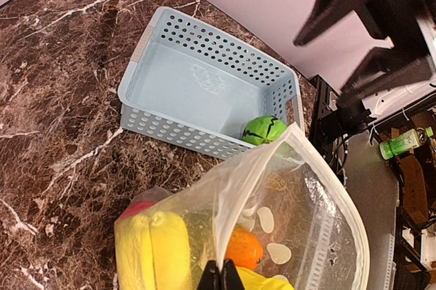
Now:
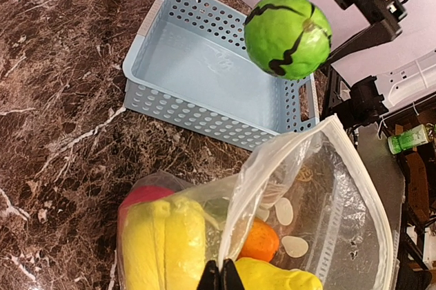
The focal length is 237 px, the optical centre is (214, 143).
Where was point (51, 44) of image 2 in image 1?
[51, 70]
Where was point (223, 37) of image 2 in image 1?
[213, 57]
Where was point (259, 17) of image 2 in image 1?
moved
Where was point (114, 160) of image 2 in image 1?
[113, 178]
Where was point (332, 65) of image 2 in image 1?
[321, 76]
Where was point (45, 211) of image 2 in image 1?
[51, 226]
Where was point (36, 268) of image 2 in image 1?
[45, 278]
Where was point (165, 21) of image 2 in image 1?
[157, 43]
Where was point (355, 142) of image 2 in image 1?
[345, 151]
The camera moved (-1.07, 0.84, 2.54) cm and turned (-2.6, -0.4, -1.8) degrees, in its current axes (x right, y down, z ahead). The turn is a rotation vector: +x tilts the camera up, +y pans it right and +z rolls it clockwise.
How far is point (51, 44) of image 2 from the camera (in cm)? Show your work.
In image 1: (51, 70)
Lens distortion: too large to triangulate
Estimated depth: about 26.9 cm
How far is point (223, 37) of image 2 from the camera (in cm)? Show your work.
In image 1: (213, 57)
Lens distortion: too large to triangulate
Estimated depth: about 40.3 cm
